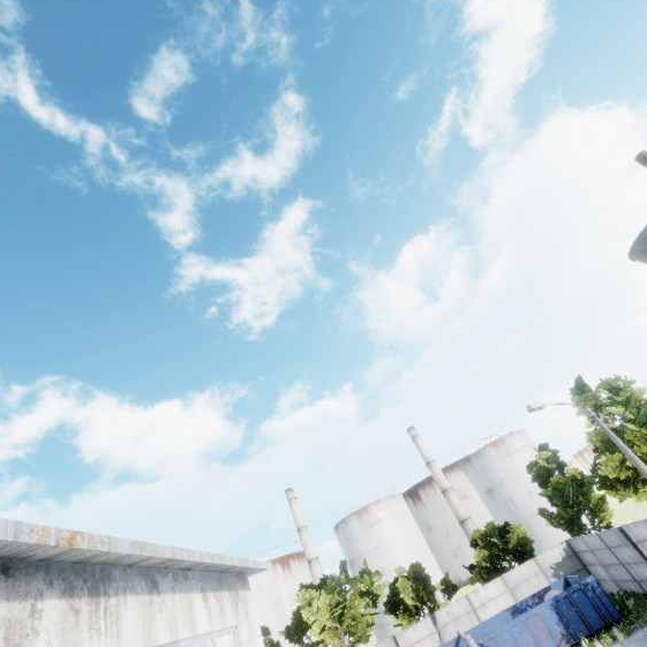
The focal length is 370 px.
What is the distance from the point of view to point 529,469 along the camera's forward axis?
3206 centimetres

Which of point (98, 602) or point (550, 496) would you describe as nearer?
point (98, 602)

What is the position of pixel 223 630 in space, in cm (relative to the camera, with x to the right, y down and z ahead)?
(-196, 603, 712)

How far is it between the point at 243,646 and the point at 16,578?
19.3 ft

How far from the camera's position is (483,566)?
3041 cm

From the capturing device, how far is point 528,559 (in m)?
30.9

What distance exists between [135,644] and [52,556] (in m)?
1.89

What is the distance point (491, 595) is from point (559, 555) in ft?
20.0

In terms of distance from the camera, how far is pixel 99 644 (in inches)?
165

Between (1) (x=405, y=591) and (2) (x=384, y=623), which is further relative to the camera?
(2) (x=384, y=623)

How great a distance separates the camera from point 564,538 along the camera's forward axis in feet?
172

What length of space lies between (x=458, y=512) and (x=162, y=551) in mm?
62007

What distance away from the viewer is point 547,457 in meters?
31.5

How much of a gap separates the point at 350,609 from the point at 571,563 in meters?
17.5

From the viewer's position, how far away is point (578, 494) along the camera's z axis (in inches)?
1225

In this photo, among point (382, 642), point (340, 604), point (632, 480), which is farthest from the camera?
point (340, 604)

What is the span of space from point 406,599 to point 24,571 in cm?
3213

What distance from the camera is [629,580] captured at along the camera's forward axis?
2298 cm

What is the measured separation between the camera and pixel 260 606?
5481 centimetres

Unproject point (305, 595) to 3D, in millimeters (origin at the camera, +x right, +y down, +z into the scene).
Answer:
(-1557, 23304, 31040)

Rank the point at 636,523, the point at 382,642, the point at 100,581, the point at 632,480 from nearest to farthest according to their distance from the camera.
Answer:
the point at 100,581
the point at 632,480
the point at 636,523
the point at 382,642

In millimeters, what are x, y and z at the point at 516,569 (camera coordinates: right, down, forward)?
(14644, 18858, 27898)

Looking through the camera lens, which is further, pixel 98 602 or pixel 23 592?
pixel 98 602
